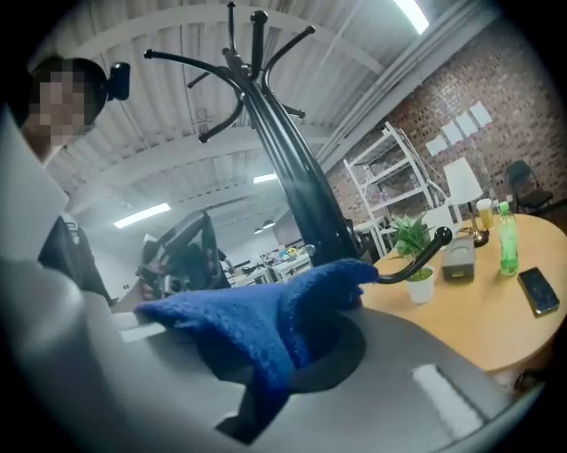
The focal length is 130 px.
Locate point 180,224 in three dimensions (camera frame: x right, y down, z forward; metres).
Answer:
(-0.165, 0.002, 0.176)

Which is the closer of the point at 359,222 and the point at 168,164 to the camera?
the point at 168,164

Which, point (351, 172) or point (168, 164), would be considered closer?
point (168, 164)

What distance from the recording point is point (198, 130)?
1.524 meters

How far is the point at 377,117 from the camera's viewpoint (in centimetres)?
179.5

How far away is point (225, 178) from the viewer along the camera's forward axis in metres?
3.050

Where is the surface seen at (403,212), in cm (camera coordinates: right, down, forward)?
(222.0, -19.6, 205.5)

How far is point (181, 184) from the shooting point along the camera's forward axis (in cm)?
244.0

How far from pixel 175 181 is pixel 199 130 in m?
1.383

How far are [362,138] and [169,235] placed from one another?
128.86 inches

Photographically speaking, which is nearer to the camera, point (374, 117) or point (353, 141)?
point (374, 117)

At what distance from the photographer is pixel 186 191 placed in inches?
109.08

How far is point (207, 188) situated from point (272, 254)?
2341mm

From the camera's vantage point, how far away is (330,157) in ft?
10.570

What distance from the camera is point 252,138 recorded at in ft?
6.019

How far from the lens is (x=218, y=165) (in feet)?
8.142

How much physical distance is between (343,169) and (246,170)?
2.381 m
